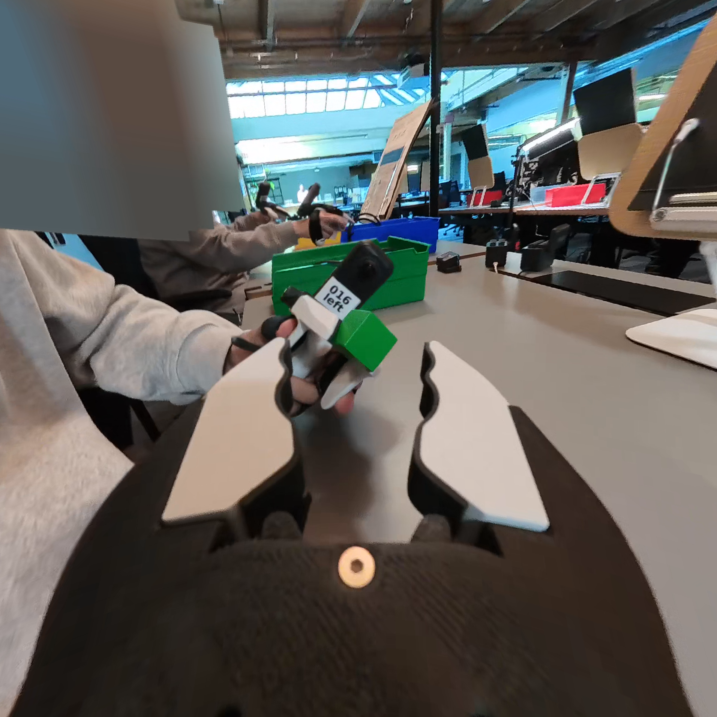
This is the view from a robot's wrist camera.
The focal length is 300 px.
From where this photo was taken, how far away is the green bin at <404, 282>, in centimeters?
55.0 centimeters

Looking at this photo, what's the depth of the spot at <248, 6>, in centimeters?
427.6 centimeters

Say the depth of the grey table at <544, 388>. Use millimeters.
300 millimeters

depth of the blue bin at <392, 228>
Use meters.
0.920 meters

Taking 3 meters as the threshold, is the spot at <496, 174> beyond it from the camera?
Yes

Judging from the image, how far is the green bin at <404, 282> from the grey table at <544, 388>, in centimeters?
31.7 centimeters

